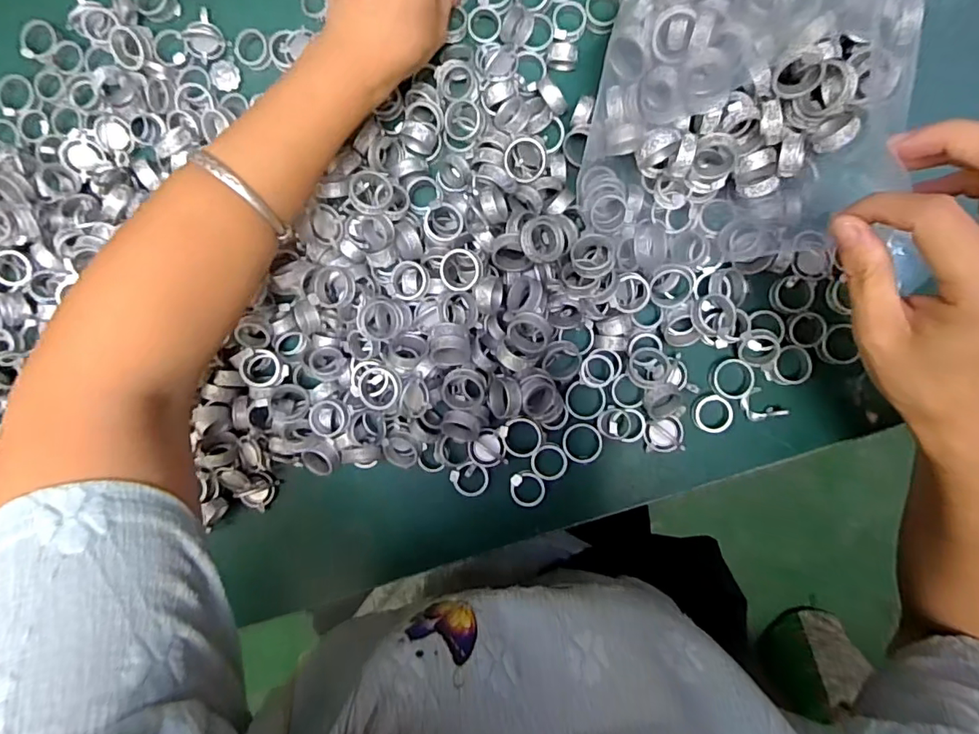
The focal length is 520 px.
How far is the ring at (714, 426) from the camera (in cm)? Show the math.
Opposite edges: (692, 414), (734, 414)
True size ≈ 2.8 cm
Size in the image = 734 − 692 = 42 px
Depth = focal length × true size / size in the image = 520 × 2.8 / 42 = 34.7 cm
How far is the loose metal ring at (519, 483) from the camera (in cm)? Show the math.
Opposite edges: (527, 470), (527, 508)
True size ≈ 2.6 cm
Size in the image = 508 − 470 = 38 px
Depth = focal length × true size / size in the image = 520 × 2.6 / 38 = 35.6 cm
